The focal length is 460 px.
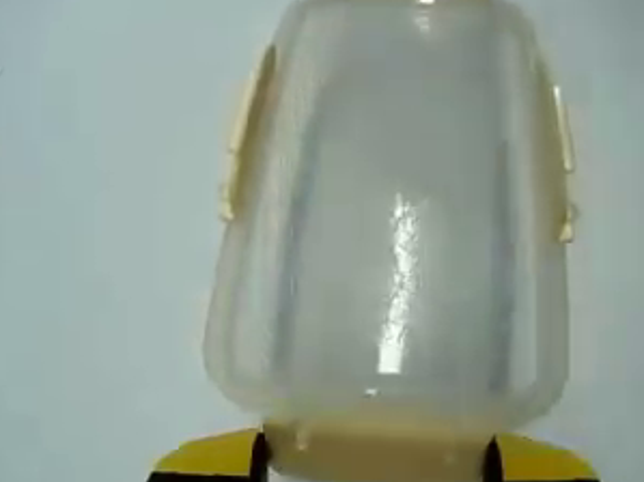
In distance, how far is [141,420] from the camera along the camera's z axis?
21.6 cm

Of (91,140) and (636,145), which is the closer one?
(636,145)

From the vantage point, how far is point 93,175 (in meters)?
0.274

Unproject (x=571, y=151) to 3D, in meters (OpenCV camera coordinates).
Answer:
(0.140, -0.050, 0.226)

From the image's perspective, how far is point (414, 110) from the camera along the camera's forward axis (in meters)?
0.187

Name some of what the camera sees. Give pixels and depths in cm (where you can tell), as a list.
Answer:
- round white table [18, 229]: 27.3 cm
- clear plastic container [390, 229]

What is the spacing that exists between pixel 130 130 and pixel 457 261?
0.745 feet

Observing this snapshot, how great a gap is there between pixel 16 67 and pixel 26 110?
76mm

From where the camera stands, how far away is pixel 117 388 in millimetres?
224

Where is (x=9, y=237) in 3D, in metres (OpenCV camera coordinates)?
(-0.226, 0.000, 0.272)

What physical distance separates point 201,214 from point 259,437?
164 millimetres

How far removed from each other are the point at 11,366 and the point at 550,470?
300 mm

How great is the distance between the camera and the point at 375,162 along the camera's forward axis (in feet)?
0.614

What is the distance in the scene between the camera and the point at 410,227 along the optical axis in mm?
179

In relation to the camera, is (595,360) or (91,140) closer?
(595,360)

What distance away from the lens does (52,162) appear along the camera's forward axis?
0.286m

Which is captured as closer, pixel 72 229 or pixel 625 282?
pixel 625 282

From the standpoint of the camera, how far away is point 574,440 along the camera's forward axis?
0.179 meters
